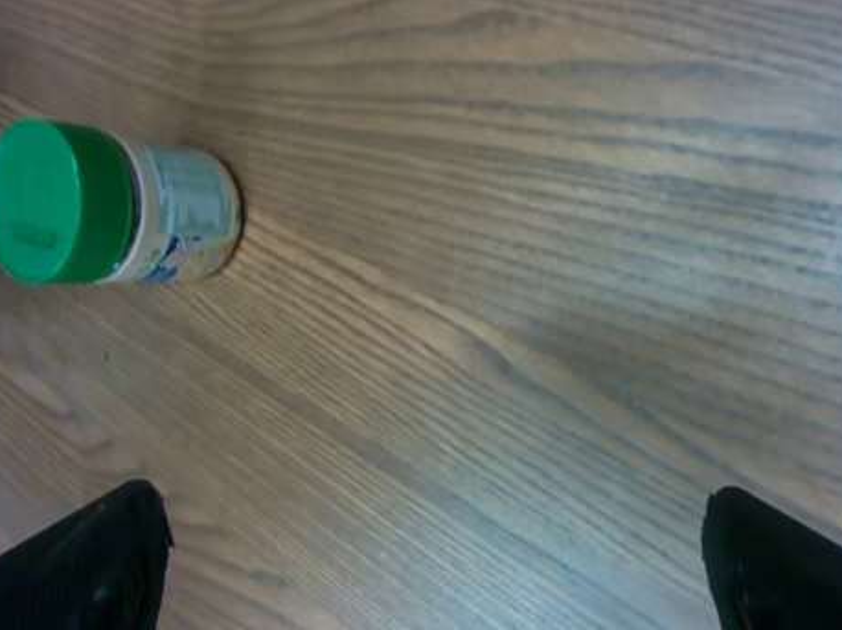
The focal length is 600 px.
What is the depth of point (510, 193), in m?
0.236
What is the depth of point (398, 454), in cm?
26.4
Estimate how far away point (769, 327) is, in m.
0.198
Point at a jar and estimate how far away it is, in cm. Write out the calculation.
Location: (113, 210)
Edge pixels: (112, 136), (112, 281)
Apparent size = 281 − 136 = 145 px
Real size ≈ 5.9 cm
Depth = focal length × real size / apparent size = 600 × 5.9 / 145 = 24.4 cm
